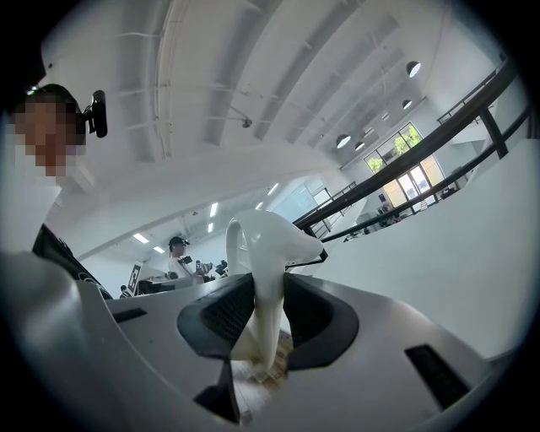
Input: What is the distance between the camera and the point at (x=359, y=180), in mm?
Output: 5993 mm.
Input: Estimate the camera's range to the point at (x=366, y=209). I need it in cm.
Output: 603.9 cm.
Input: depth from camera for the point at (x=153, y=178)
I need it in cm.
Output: 198.2 cm.
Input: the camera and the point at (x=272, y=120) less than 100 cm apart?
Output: Nope.
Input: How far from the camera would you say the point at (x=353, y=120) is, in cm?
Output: 437.7 cm.
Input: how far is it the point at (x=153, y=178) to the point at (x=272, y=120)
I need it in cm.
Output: 335.8 cm.
